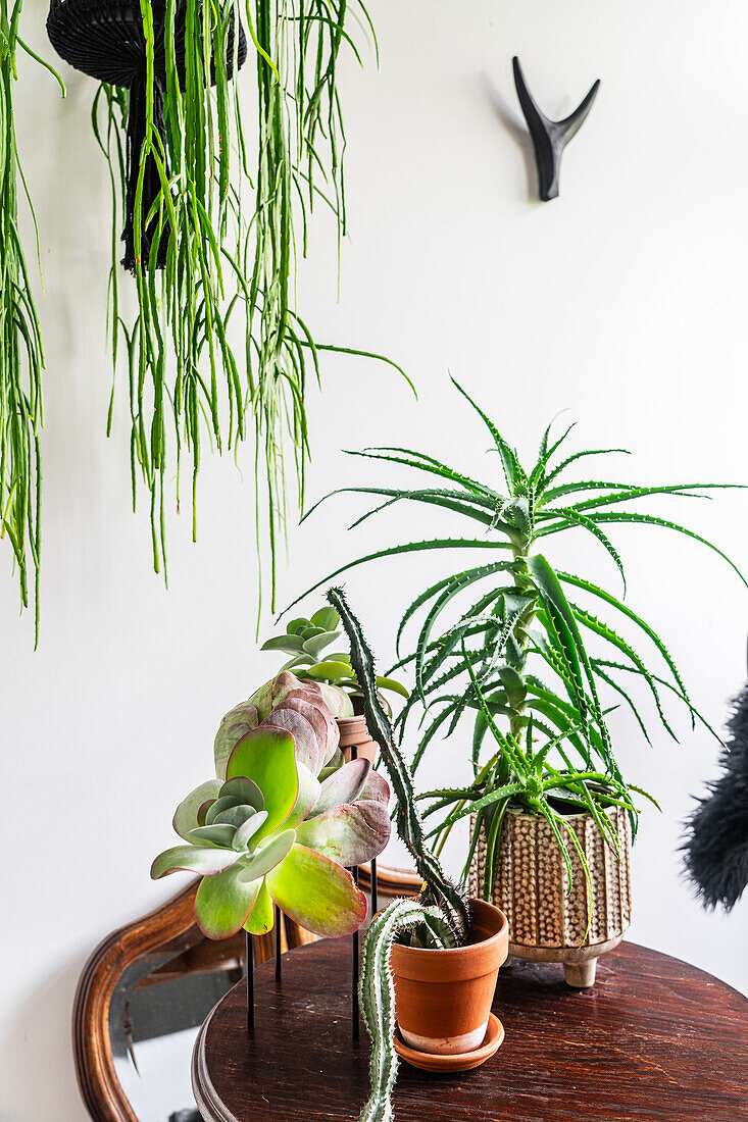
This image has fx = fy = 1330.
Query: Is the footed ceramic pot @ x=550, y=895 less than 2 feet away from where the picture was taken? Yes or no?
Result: no
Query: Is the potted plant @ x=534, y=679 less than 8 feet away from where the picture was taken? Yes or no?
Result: yes
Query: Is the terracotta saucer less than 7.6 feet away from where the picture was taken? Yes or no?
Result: yes
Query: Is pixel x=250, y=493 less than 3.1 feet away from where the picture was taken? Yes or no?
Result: no
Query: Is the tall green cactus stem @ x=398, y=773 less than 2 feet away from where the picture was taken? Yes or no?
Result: no
